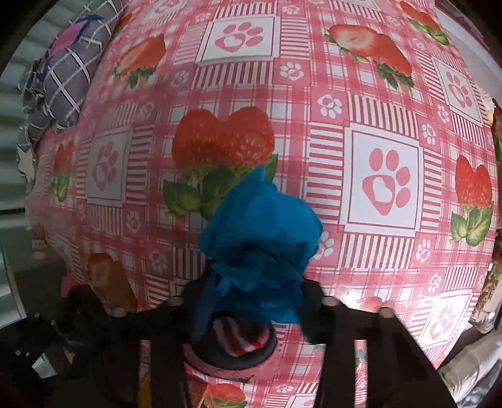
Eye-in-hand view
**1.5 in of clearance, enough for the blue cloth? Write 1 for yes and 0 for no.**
0

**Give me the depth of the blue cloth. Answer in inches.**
~3.9 in

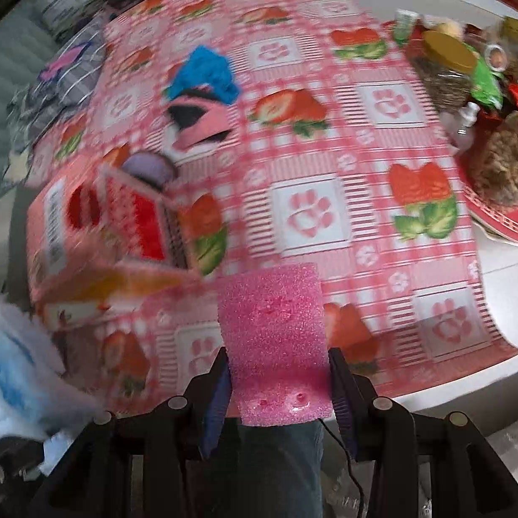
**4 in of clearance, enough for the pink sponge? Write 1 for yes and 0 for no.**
1

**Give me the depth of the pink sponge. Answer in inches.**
~4.1 in

